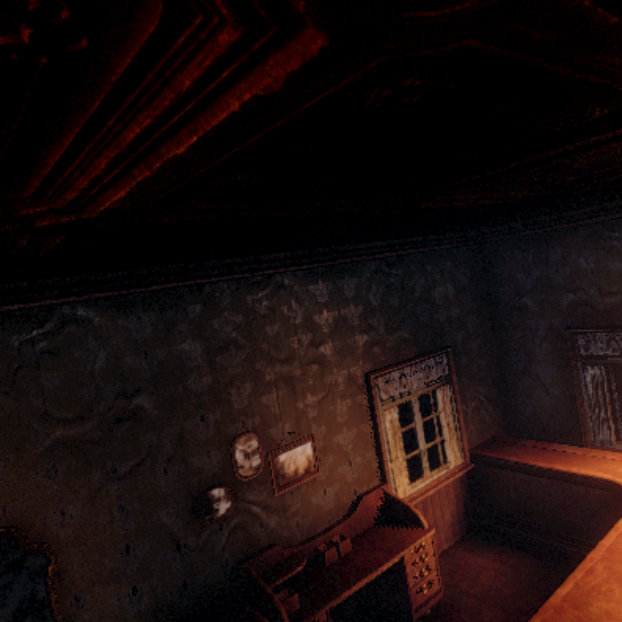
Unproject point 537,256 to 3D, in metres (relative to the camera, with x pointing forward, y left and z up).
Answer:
(6.71, -3.10, 0.74)

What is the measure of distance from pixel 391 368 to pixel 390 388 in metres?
0.24

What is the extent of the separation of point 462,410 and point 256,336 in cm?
343

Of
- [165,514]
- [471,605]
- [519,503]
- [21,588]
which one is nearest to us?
[21,588]

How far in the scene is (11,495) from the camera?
147 inches

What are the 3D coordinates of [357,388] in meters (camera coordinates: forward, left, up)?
(5.77, -0.54, -0.88)

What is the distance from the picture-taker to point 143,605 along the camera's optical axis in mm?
4244

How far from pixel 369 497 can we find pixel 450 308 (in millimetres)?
2739

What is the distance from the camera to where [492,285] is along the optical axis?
7335 millimetres

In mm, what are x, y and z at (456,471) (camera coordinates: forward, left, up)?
(6610, -1906, -2091)

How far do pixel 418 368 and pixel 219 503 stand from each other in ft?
9.61

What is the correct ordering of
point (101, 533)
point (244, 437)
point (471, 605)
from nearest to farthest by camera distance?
point (101, 533)
point (244, 437)
point (471, 605)

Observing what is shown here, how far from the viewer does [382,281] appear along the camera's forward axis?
6122 millimetres

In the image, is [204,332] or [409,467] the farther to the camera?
[409,467]

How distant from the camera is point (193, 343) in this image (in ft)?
15.1

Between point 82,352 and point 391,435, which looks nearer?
point 82,352

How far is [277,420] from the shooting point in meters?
5.10

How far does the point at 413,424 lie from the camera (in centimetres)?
633

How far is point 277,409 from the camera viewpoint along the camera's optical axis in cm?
511

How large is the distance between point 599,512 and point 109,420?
5220 millimetres

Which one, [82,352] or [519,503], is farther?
[519,503]

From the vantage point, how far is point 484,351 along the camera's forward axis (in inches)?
288

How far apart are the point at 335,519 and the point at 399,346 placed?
2110 mm
